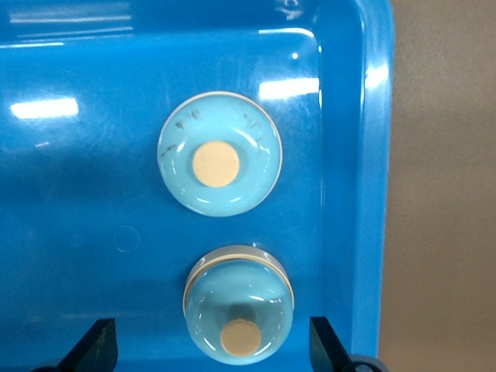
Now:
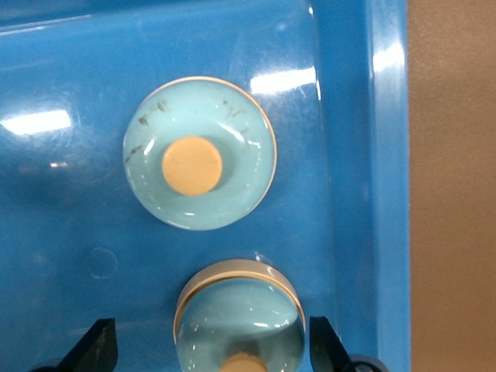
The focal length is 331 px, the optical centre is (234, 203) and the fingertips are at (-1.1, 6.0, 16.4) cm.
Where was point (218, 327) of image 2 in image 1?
[222, 298]
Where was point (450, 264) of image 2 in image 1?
[419, 264]
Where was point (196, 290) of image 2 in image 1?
[205, 268]
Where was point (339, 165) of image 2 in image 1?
[331, 174]
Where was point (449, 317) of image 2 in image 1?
[415, 309]
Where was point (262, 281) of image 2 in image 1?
[260, 263]
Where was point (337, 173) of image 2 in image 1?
[330, 180]
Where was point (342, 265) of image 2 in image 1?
[328, 258]
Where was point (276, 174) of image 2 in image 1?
[280, 176]
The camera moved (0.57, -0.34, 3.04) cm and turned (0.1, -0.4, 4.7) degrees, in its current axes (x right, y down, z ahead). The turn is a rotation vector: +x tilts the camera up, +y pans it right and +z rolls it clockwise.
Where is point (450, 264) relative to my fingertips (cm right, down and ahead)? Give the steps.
In image 1: (419, 264)
Lens distortion: small
Corrected for the turn = (419, 264) rotated by (-0.1, 0.4, -4.7) degrees = (427, 249)
Parallax in x = 427 − 450 = -23 px
Pixels from centre = 427 − 234 = 193 px
Depth = (focal length × move right − pixels from centre × move ahead) / parallax = (331 × 0.57 − 193 × 3.04) / (-23) = (188.67 − 586.72) / (-23) = -398.05 / (-23) = 17.3 cm
Right of the camera ≈ 11.5 cm
Down from the camera ≈ 3.2 cm
From the fingertips = (right, down, depth) − fingertips = (11.5, 3.2, 17.3) − (-1.1, 6.0, 16.4) = (12.6, -2.8, 0.9) cm
Is that point where the fingertips would close? no
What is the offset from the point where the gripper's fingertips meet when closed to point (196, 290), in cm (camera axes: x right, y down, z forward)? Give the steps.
In image 1: (205, 268)
Lens distortion: small, but the parallax is too slight for a reliable depth
Depth by eye ≈ 15.3 cm
Right of the camera = (x − centre x) × depth / focal length = (196 − 234) × 15.3 / 331 = -1.8 cm
Down from the camera = (y − centre y) × depth / focal length = (290 − 203) × 15.3 / 331 = 4.0 cm
From the fingertips = (right, down, depth) − fingertips = (-1.8, 4.0, 15.3) − (-1.1, 6.0, 16.4) = (-0.7, -2.0, -1.1) cm
Is that point where the fingertips would close? no
